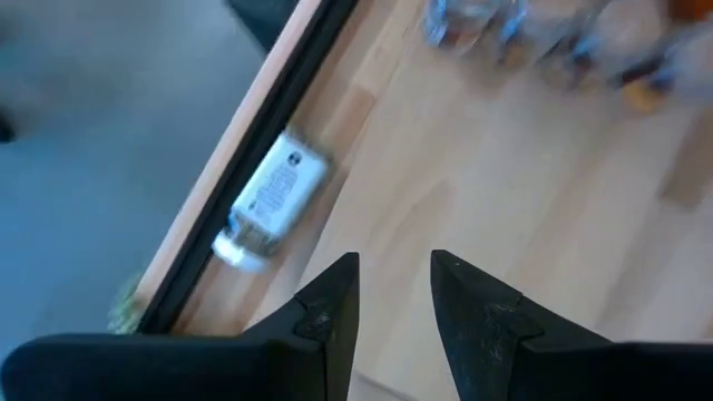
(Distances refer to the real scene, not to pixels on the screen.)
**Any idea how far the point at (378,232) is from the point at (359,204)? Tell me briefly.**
Around 0.023 m, point to point.

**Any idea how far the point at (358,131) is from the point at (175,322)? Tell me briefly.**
Around 0.219 m, point to point.

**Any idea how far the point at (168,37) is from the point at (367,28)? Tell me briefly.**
Around 1.069 m, point to point.

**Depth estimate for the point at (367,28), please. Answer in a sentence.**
The point at (367,28) sits about 0.290 m away.

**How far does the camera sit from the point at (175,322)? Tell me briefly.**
About 0.300 m.

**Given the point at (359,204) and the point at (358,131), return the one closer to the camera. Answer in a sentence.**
The point at (359,204) is closest.

